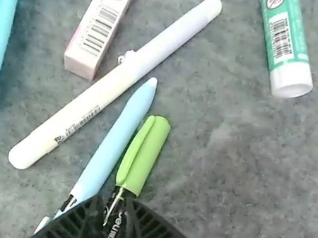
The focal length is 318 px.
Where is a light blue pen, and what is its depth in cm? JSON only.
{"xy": [111, 146], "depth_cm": 15.2}
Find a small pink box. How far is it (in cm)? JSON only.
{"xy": [100, 30], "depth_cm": 16.2}
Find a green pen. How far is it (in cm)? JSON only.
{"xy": [140, 157], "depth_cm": 15.0}
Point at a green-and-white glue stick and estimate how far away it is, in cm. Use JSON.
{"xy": [283, 39], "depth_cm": 17.5}
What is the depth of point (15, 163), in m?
0.144
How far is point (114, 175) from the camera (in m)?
0.155
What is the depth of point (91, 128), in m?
0.158
